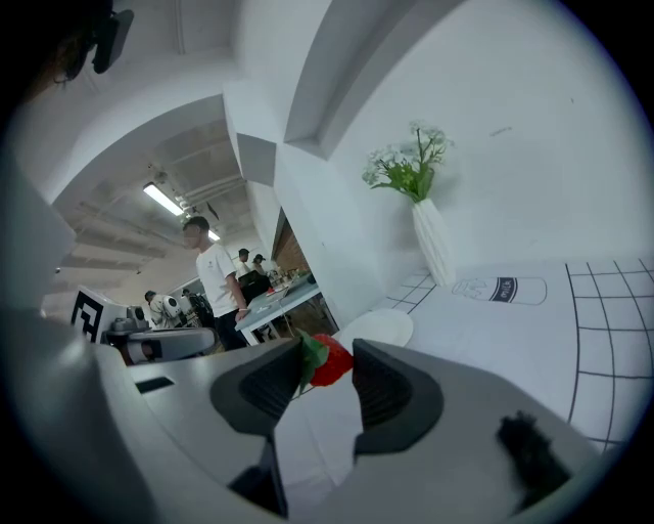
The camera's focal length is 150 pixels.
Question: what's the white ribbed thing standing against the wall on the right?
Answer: a vase

Question: Is point (x=429, y=132) less than 150 mm away from where the picture was taken?
Answer: No

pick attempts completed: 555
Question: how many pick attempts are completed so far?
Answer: 555 pick attempts have been completed.

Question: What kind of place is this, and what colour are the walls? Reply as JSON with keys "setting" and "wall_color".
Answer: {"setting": "indoor workspace", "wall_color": "white"}

Question: Can you tell how far the strawberry at pixel (x=334, y=364) is from the camera?
Answer: Along the camera's viewing axis, the strawberry at pixel (x=334, y=364) is 94 mm out.

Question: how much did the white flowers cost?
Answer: Can't tell the price of the flowers from a photo.

Question: Tell me: point (x=201, y=274) or point (x=212, y=159), which is nearer the camera?
Answer: Comparing how far point (x=201, y=274) and point (x=212, y=159) are from the camera, the nearer is point (x=201, y=274).

